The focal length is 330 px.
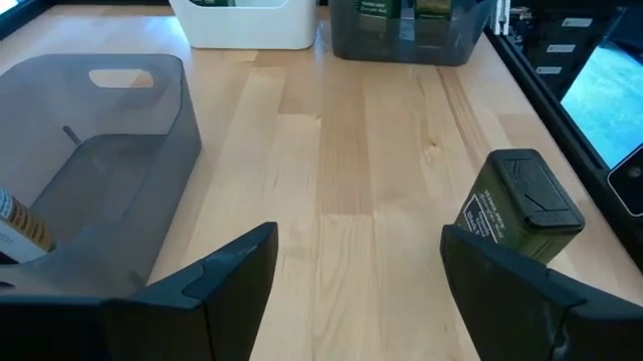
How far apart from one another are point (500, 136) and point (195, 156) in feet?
1.002

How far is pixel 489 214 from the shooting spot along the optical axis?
0.199m

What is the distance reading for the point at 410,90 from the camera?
38.9 centimetres

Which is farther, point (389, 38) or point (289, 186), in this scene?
point (389, 38)

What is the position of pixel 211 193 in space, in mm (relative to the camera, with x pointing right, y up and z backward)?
(-99, -7, -284)

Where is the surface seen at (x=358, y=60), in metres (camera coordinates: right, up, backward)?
(0.045, 0.167, -0.438)

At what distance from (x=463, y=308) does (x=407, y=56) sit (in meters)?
0.397

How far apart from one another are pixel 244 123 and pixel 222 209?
114 millimetres

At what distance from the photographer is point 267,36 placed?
438 millimetres

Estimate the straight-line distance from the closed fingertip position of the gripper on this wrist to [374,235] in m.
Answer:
0.150

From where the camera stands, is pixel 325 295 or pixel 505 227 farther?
pixel 325 295

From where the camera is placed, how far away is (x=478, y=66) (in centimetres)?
42.8

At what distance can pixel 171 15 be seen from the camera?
0.544 m

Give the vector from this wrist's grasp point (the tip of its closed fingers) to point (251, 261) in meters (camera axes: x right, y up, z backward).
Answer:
(-0.029, -0.001, 0.027)

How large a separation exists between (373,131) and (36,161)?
1.010 ft

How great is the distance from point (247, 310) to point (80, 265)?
13.6cm

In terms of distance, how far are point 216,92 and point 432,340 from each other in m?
0.339

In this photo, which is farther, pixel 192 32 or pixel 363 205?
pixel 192 32

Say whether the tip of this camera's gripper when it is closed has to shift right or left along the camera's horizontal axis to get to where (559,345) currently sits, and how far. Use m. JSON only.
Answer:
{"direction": "right", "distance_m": 0.032}

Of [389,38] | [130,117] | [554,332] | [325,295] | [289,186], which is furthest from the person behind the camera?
[389,38]

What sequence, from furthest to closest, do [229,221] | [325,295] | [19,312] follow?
[229,221]
[325,295]
[19,312]

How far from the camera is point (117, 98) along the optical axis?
11.95 inches

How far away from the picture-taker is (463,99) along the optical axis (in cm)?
37.8

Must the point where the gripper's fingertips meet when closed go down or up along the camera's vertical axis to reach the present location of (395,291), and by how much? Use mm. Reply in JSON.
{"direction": "down", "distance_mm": 55}

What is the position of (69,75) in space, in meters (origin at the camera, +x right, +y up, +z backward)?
(-0.228, 0.098, -0.288)

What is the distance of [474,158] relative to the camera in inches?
12.24

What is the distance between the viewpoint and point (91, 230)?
6.48 inches
